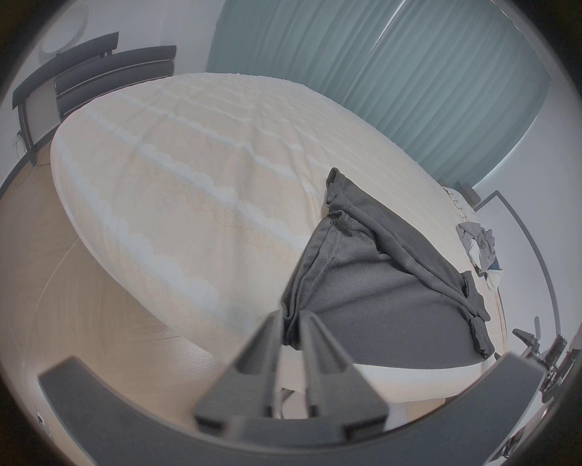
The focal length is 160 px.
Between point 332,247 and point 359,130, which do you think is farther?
point 359,130

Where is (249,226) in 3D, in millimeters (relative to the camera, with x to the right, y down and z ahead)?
(-33, -5, 126)

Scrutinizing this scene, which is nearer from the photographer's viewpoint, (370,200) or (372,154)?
(370,200)

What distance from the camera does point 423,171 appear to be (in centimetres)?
88.4

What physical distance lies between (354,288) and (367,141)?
56.0 cm

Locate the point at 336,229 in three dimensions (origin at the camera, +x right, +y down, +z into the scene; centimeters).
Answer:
(4.9, -0.3, 16.2)

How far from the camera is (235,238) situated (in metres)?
0.12

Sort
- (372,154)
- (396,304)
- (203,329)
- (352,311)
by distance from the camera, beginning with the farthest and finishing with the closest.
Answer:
1. (372,154)
2. (396,304)
3. (352,311)
4. (203,329)

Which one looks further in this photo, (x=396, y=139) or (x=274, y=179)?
(x=396, y=139)

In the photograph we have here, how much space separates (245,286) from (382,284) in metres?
0.14

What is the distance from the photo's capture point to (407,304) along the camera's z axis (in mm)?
155

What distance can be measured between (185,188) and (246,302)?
10.7 cm

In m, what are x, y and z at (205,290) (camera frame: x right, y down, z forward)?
(-0.053, 0.037, 0.089)

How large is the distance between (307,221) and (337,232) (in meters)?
0.04

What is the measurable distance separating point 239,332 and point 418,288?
228 millimetres

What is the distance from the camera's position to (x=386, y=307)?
14.3 cm

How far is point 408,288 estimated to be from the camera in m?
0.17

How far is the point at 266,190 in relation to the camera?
0.511 feet

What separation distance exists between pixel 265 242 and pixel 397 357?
19.0 centimetres

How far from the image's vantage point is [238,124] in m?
0.21

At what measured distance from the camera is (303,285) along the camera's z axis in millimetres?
117

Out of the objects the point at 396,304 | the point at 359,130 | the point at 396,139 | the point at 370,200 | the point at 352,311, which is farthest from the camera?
the point at 396,139

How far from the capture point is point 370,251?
0.533 feet
